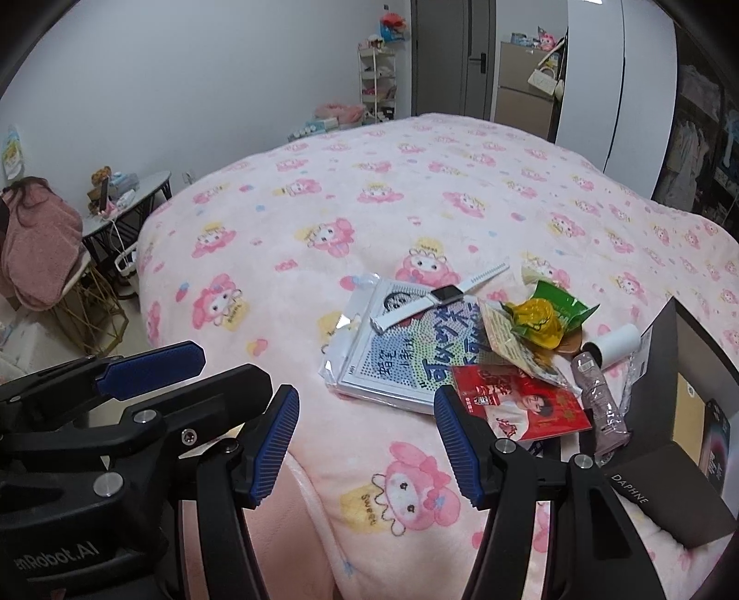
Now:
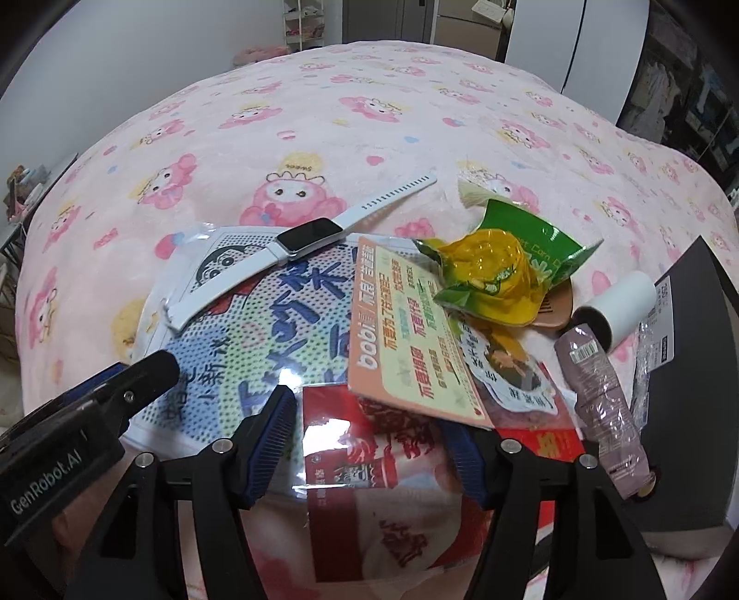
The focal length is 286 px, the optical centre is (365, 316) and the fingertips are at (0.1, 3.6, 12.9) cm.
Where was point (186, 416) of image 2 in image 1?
[392, 372]
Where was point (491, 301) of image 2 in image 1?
[536, 333]
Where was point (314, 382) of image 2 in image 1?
[459, 362]
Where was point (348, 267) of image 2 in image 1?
[467, 312]
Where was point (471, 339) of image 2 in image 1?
[526, 351]
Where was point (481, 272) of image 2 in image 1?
[532, 319]
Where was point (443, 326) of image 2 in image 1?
[514, 343]
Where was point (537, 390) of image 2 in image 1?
[556, 375]
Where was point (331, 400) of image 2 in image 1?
[467, 370]
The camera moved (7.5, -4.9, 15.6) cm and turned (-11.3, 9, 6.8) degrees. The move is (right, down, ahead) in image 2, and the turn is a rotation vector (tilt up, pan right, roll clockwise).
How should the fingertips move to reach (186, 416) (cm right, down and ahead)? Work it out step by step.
Match in image 1: (392, 372)
Lens distortion: too large to triangulate
Depth by eye ≈ 11.4 cm
Right of the camera ≈ -8.8 cm
Down from the camera ≈ 4.9 cm
Offset = (right, down, depth) − fingertips = (-8.8, 4.9, 11.4) − (0.1, 3.6, 12.9) = (-8.9, 1.3, -1.5) cm
Between the fingers? no
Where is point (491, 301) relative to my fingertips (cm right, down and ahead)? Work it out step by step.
Match in image 1: (536, 333)
Lens distortion: too large to triangulate
Depth by eye ≈ 14.8 cm
Right of the camera ≈ 7.0 cm
Down from the camera ≈ -0.8 cm
Offset = (right, down, depth) − fingertips = (7.0, -0.8, 14.8) − (0.1, 3.6, 12.9) = (6.9, -4.4, 1.9) cm
Between the fingers? no
